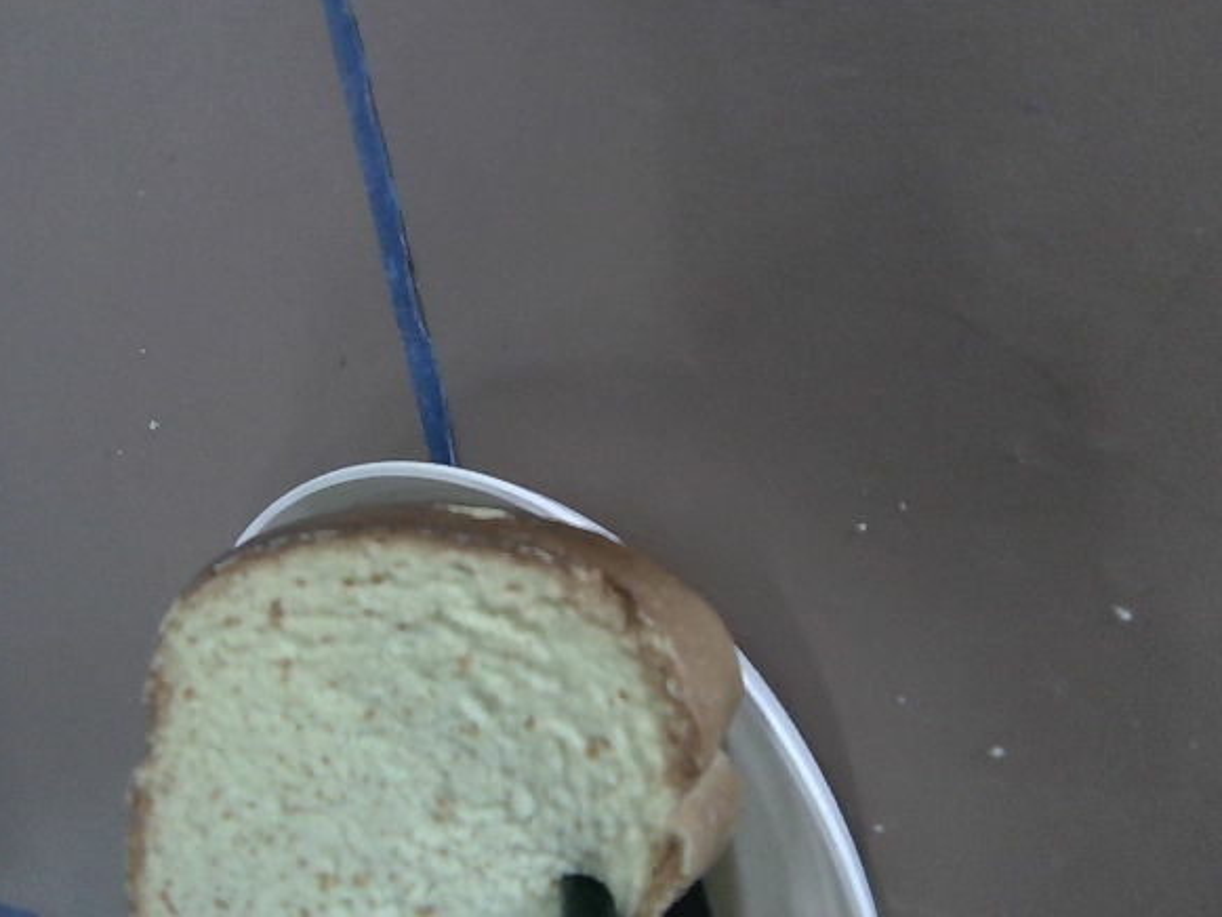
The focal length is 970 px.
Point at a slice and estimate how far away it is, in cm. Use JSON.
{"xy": [430, 711], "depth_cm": 14.3}
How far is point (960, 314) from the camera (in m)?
0.169
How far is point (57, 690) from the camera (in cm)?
38.8
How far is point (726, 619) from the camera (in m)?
0.205
